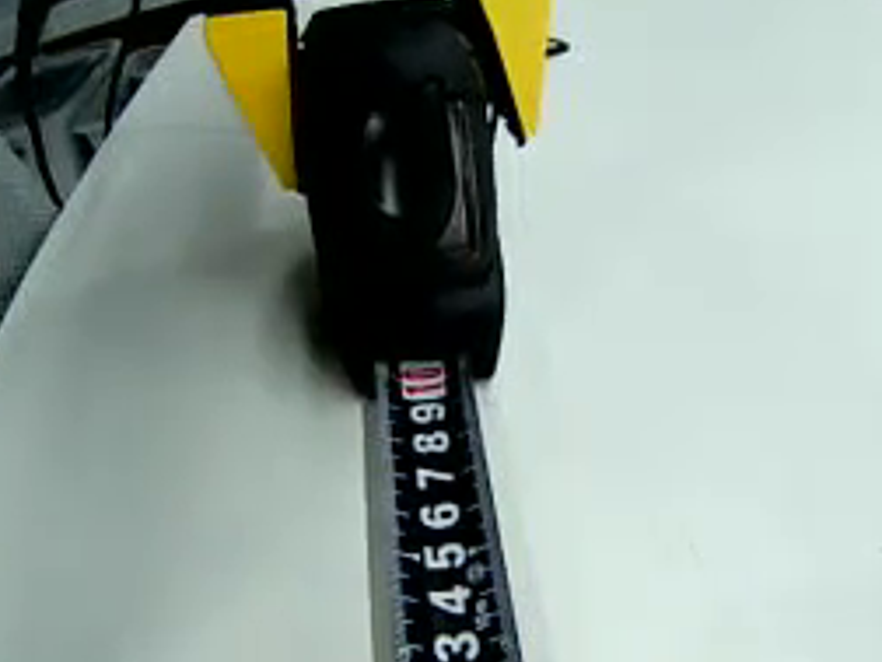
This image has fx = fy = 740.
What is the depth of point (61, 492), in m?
0.172
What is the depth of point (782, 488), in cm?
16.0
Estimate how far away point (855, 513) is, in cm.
15.3
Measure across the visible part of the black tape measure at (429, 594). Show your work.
Actual span ≈ 2.4 cm
Edge pixels: (379, 601), (504, 585)
Apparent span = √((504 − 379)² + (601 − 585)²) = 126 px
